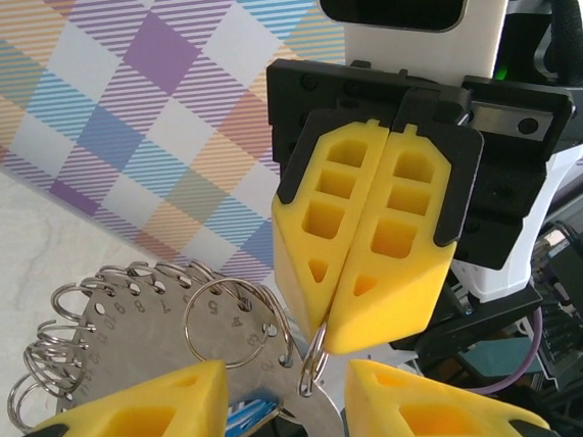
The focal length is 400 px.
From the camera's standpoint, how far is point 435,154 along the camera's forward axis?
11.4 cm

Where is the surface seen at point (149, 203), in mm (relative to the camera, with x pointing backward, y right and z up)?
(-752, -269, 28)

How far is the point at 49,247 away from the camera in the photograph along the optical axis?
60.0 cm

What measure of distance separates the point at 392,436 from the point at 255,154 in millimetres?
663

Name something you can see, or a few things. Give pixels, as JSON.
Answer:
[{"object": "keyring", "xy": [186, 329]}]

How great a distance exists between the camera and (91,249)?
65.1 centimetres

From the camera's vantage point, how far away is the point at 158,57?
0.614m

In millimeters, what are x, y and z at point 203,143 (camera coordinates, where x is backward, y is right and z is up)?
(-690, -151, 129)

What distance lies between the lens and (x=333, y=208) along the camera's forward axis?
0.361ft

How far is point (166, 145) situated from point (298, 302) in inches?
25.29

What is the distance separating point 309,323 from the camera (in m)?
0.099

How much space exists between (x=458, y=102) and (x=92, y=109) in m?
0.672

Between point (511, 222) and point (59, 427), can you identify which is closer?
point (59, 427)

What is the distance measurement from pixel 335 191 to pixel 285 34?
21.61 inches

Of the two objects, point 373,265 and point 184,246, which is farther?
point 184,246

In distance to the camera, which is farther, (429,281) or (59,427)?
(429,281)

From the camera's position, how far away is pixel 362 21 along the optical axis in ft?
0.392

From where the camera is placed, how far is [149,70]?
2.048ft
